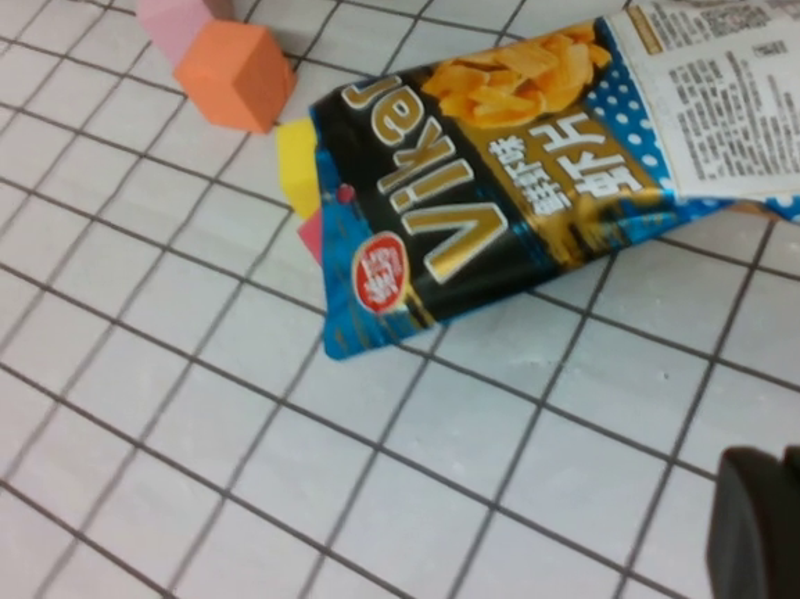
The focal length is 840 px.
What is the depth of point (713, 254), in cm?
30.9
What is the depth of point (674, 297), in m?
0.304
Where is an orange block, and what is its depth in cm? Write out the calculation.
Pixel: (236, 72)
Opposite edges: (210, 121), (264, 27)
Apparent span = sqrt((264 - 210)^2 + (121 - 27)^2) = 108 px
Actual span ≈ 5.2 cm
Distance = focal length * actual span / apparent span = 840 * 5.2 / 108 = 40.4 cm
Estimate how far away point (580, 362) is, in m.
0.301
